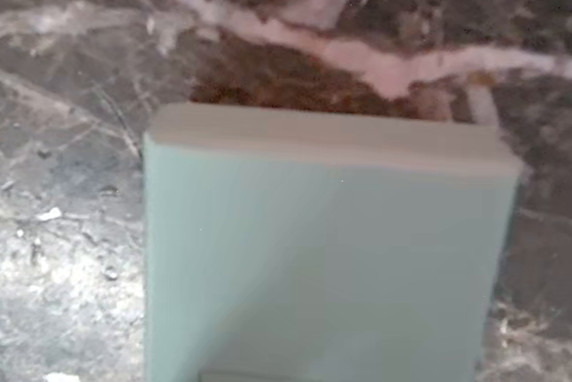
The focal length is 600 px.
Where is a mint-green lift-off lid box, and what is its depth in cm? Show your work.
Pixel: (325, 227)
Opposite edges: (146, 344), (473, 368)
Apparent size = √((473 - 146)² + (368 - 344)²) = 328 px
True size ≈ 4.8 cm
Distance from the camera = focal length · true size / apparent size = 600 · 4.8 / 328 = 8.8 cm
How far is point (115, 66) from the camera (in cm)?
10.7
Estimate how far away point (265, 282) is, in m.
0.085
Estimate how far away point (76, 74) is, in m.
0.108
